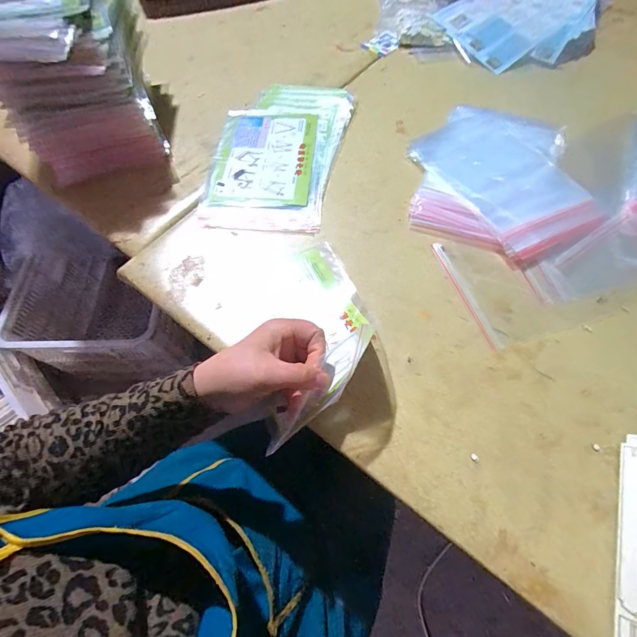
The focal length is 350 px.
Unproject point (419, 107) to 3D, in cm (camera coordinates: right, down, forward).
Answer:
(16.9, -35.4, 58.7)

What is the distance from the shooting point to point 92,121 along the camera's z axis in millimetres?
477

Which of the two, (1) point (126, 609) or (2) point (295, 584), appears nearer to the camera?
(1) point (126, 609)

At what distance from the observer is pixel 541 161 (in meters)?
0.518

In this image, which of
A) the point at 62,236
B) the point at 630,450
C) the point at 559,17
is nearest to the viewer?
the point at 630,450

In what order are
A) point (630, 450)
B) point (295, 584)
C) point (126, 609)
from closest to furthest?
point (126, 609) < point (630, 450) < point (295, 584)

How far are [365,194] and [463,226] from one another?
0.142 metres

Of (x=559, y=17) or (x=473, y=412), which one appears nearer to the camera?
(x=473, y=412)

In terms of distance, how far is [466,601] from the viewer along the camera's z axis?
2.779ft

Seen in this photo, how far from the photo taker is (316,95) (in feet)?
1.980

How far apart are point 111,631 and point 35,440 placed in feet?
0.624

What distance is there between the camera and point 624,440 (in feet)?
1.143

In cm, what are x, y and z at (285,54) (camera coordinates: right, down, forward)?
(-7.7, -60.5, 80.2)

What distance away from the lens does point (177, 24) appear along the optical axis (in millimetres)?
778

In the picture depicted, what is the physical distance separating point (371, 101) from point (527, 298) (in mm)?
431

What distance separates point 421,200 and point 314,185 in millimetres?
155

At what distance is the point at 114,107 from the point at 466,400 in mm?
583

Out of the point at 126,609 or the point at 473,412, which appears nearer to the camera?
the point at 126,609

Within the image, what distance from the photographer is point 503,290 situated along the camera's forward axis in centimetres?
43.3

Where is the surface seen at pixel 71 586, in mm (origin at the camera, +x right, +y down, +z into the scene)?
(-157, 170, 223)

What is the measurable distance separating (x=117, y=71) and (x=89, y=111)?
0.067 meters

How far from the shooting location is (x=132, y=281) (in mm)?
448

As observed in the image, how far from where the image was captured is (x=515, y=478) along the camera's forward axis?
1.102 ft
